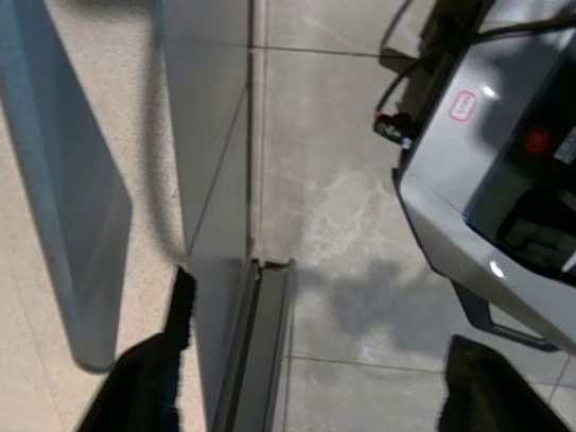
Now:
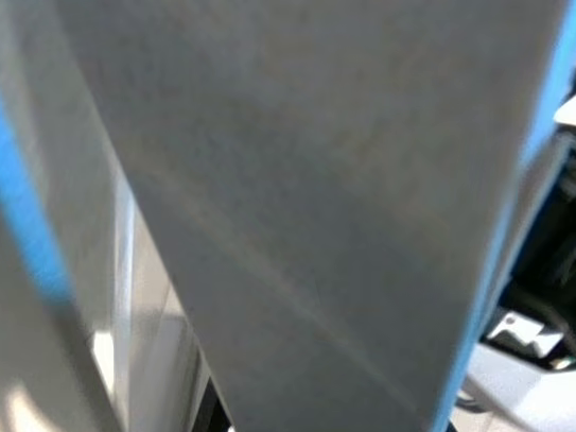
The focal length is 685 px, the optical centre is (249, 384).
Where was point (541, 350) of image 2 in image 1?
out of view
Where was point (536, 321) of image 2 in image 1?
out of view
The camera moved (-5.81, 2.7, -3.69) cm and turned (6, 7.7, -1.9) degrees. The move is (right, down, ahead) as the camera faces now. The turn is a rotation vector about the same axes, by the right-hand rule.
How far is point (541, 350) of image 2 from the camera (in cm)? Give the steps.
Same point in image 1: out of view, so can't triangulate
Depth by eye ≈ 97.4 cm
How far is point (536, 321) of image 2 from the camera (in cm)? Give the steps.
Same point in image 1: out of view, so can't triangulate
Depth by eye ≈ 94.5 cm
